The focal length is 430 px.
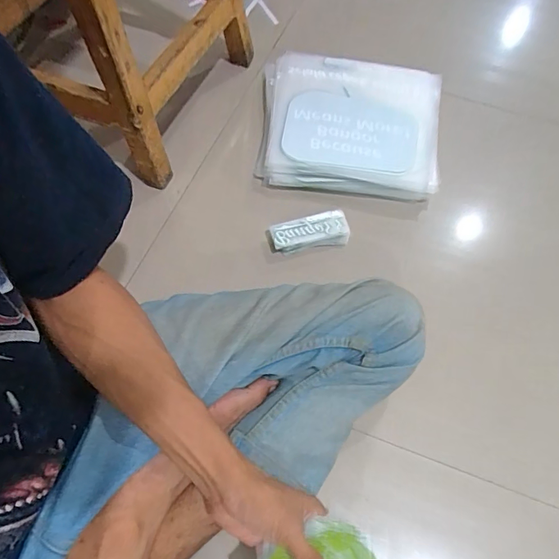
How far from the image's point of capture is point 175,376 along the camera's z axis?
0.385 meters

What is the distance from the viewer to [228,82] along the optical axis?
0.794 metres

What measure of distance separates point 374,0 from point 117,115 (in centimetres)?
78.9

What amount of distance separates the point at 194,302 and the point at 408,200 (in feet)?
1.218

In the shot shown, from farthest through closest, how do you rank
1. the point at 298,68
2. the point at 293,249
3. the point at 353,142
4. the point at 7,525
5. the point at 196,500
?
the point at 298,68 → the point at 353,142 → the point at 293,249 → the point at 196,500 → the point at 7,525

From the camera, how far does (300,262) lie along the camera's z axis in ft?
1.979

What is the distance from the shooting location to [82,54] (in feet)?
2.760

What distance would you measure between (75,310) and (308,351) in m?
0.215

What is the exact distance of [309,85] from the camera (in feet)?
2.458

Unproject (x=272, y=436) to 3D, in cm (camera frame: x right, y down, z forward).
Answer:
(-0.6, 15.3, 41.0)

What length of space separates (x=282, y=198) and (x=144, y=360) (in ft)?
1.200

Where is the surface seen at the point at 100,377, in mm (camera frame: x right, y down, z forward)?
(-155, 86, 372)

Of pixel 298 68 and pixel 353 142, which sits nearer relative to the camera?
pixel 353 142

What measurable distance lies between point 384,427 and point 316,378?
0.127m

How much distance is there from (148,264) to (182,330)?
8.52 inches

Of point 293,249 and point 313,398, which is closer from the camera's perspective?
point 313,398

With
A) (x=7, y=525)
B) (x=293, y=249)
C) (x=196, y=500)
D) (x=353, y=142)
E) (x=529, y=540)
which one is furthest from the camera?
(x=353, y=142)

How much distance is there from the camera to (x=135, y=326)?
1.249 feet

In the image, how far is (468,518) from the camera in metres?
0.457

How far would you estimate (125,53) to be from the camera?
501 millimetres

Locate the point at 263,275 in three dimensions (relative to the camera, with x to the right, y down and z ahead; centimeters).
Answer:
(-2.2, -0.4, 59.8)

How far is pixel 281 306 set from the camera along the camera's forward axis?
0.448 m

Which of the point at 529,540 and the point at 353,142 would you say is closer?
the point at 529,540
